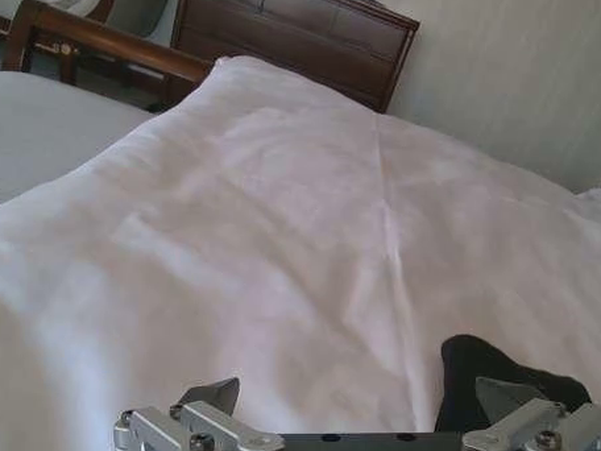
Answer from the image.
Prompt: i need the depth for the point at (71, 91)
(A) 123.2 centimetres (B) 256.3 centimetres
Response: A

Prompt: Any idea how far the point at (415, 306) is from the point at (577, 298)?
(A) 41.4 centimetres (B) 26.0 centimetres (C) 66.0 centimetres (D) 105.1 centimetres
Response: B

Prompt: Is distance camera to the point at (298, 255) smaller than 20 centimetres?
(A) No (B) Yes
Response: A

